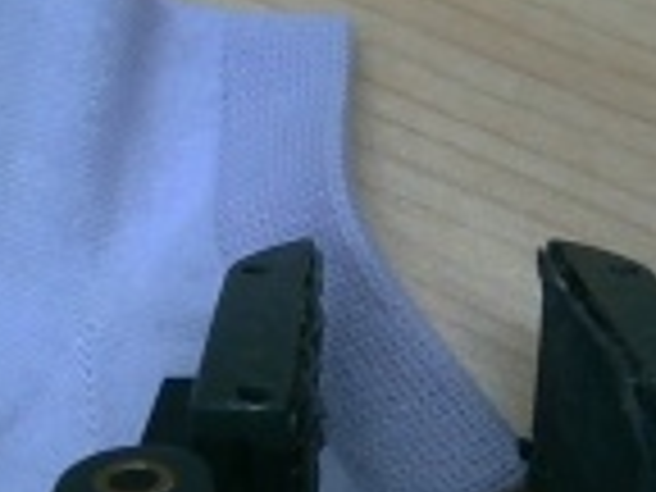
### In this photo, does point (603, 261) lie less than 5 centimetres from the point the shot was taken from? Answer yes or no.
No.

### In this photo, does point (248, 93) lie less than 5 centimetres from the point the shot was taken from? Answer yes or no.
No.

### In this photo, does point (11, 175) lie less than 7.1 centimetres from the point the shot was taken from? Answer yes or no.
No.

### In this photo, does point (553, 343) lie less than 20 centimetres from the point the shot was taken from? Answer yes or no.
Yes.

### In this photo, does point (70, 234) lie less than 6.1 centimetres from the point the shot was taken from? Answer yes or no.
No.

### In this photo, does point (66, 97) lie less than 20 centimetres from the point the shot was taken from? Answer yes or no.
Yes.

